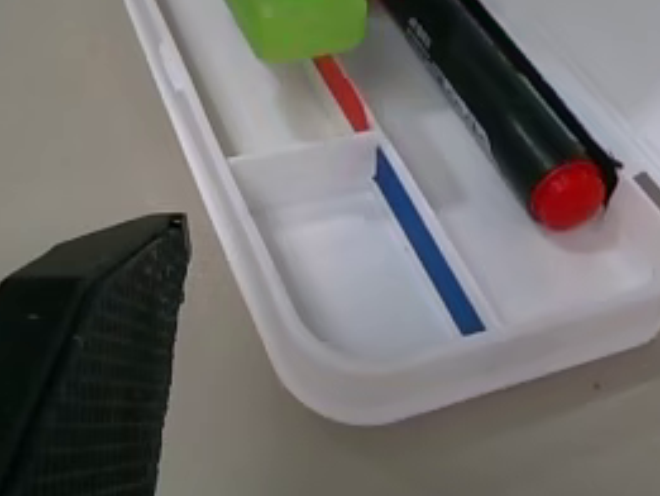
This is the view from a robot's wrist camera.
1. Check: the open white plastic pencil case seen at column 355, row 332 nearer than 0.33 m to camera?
Yes.
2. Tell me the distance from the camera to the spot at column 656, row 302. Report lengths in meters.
0.196 m.
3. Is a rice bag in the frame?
No.
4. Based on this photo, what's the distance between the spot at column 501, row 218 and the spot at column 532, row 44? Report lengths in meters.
0.052 m.
